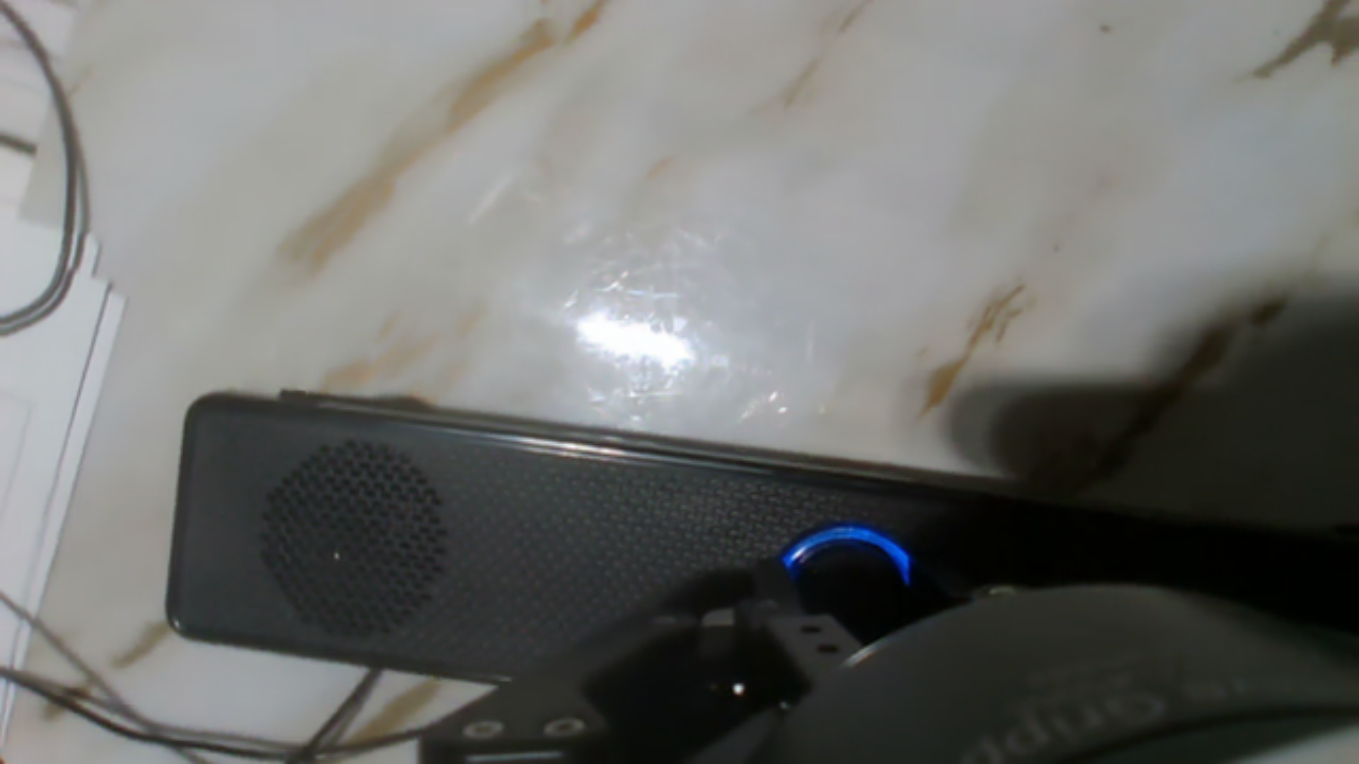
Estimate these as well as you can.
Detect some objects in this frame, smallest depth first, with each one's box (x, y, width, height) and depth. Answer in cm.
- black soundbar speaker: [168, 393, 1115, 286]; 22.4 cm
- black cable: [289, 668, 93, 96]; 28.6 cm
- black cable: [0, 0, 89, 337]; 29.2 cm
- white paper stack: [0, 221, 123, 445]; 29.3 cm

